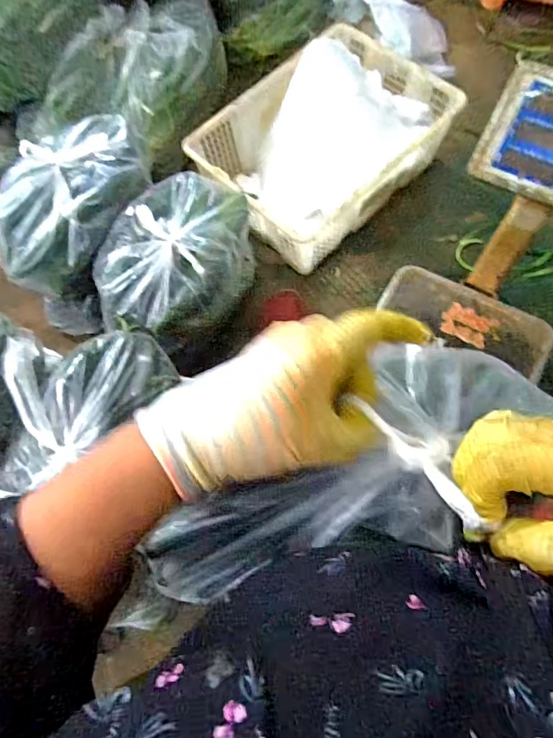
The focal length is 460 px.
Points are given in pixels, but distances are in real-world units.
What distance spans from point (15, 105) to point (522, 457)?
1214 millimetres

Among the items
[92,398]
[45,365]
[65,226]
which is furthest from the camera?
[65,226]

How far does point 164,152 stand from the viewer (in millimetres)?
1034

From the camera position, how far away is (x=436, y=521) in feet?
0.92

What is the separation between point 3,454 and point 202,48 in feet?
3.17

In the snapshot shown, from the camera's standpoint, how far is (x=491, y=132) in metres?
0.65

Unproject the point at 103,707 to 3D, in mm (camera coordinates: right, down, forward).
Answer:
(-70, 137, 187)

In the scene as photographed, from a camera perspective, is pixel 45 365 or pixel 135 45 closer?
pixel 45 365

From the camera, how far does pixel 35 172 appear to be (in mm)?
782

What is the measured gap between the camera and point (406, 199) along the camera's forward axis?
3.450 ft

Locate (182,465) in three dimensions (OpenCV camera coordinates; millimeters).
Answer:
(-48, 49, 234)

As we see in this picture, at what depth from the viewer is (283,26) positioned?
4.067 feet

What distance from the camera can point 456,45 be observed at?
4.196 feet

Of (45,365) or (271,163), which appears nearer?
(45,365)

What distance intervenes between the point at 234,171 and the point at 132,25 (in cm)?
37.2

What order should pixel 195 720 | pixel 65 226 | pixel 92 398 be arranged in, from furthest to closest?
pixel 65 226, pixel 92 398, pixel 195 720

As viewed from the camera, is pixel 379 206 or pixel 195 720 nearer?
pixel 195 720

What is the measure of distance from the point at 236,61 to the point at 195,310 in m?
0.90

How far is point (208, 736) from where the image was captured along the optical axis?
0.510 feet

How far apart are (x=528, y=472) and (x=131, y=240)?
72.9 centimetres

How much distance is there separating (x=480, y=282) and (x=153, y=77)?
82.4cm

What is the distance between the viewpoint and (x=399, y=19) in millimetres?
1132

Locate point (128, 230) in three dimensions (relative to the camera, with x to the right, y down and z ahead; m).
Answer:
(-0.252, -0.237, 0.787)
